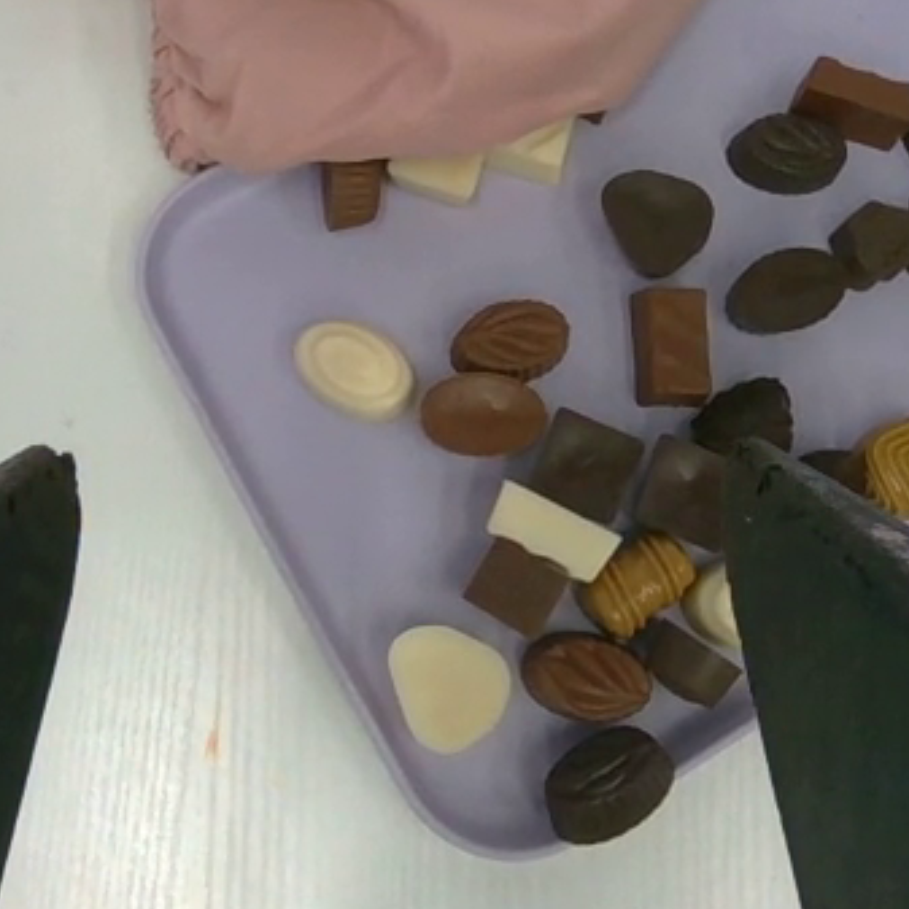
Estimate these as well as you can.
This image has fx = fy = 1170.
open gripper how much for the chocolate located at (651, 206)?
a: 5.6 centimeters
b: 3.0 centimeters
b

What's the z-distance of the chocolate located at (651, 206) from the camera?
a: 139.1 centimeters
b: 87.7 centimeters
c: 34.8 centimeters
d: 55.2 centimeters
c

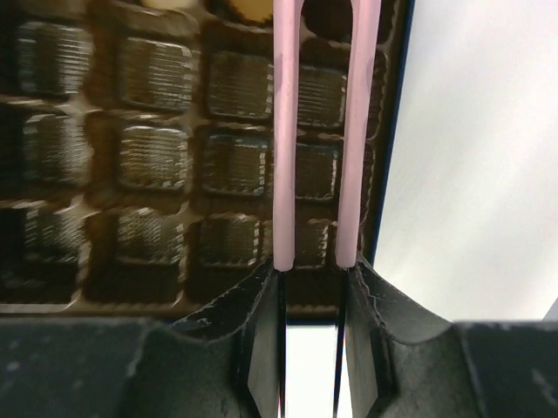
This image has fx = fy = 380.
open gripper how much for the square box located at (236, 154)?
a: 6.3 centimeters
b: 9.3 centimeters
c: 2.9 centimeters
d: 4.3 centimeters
c

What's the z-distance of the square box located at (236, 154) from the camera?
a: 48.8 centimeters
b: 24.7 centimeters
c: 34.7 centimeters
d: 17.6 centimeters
d

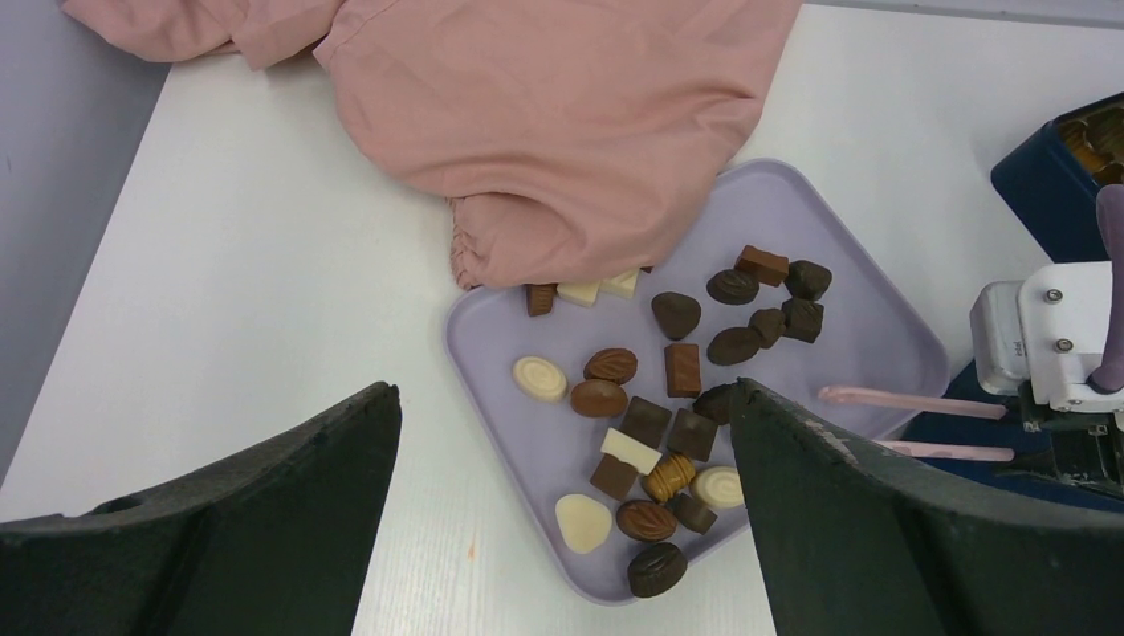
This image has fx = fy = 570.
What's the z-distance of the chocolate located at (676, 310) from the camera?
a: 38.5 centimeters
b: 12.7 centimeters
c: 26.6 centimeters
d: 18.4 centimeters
a

